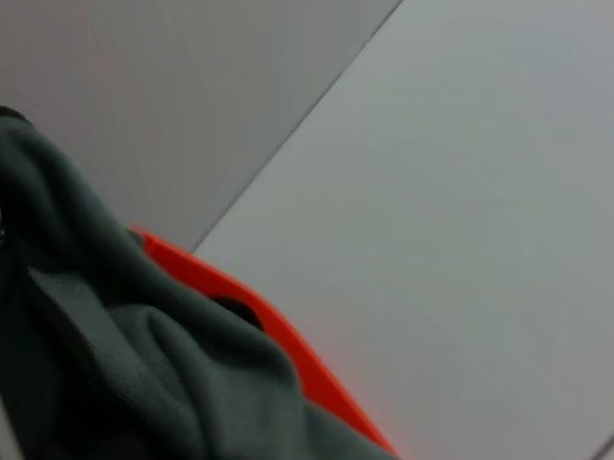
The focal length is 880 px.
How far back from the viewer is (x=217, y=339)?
0.51m

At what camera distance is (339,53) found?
728 mm

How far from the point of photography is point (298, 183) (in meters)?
0.72

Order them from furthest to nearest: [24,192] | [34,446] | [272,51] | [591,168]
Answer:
1. [272,51]
2. [591,168]
3. [24,192]
4. [34,446]

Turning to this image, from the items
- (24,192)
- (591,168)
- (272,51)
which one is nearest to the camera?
(24,192)

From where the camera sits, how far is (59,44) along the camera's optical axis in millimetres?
615

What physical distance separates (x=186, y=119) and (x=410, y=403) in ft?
0.92

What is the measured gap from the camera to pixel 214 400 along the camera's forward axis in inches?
18.95

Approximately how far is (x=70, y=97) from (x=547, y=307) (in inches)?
14.09

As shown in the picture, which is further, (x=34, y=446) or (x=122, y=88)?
(x=122, y=88)

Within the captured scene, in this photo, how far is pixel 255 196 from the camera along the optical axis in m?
0.75

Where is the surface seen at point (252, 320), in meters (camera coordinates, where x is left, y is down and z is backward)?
(0.035, 0.058, -0.565)

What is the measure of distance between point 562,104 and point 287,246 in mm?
242

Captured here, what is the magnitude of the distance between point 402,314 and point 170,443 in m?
0.21

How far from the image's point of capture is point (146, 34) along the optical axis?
2.103 feet

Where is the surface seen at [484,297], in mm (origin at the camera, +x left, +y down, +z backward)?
(-116, 44, -570)

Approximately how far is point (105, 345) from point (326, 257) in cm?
24.5

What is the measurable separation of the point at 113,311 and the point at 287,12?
0.30 metres

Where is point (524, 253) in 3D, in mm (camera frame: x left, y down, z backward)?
(-140, 15, -564)

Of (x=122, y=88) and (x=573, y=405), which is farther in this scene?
(x=122, y=88)

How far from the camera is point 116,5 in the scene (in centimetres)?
61.9

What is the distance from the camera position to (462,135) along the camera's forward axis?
0.63 meters

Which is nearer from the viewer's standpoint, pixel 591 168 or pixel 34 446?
pixel 34 446
